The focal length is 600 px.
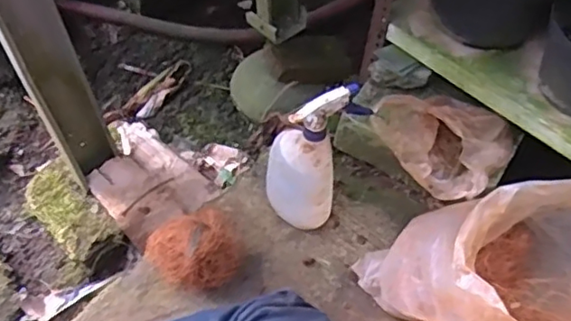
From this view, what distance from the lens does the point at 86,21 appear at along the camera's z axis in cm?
133.5

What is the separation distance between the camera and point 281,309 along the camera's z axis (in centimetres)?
67.3

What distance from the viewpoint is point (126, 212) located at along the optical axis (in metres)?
0.943

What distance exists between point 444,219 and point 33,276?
64.1 cm

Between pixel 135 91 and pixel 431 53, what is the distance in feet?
1.909

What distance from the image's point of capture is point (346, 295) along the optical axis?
0.866m

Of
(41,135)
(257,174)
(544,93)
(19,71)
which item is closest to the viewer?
(19,71)

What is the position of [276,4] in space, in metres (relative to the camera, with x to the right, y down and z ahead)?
(-0.017, -0.273, 1.047)

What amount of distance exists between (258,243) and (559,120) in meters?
0.480

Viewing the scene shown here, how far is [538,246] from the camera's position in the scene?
0.764 m

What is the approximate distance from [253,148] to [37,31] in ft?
1.424

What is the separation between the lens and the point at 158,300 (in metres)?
0.849

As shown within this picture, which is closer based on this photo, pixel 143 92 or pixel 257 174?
pixel 257 174

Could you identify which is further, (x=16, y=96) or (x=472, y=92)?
(x=16, y=96)

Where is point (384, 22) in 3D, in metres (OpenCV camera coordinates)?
(0.163, -0.228, 0.993)

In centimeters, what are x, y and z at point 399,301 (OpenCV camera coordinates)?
(14.3, 17.7, 75.3)

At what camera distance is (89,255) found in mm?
910

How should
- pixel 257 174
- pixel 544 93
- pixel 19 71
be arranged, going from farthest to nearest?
pixel 257 174, pixel 544 93, pixel 19 71

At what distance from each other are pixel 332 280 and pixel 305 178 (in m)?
0.170

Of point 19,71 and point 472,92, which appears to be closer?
point 19,71

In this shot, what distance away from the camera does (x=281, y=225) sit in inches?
37.06

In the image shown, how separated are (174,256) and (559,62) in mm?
612

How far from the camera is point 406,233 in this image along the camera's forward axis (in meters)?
0.814
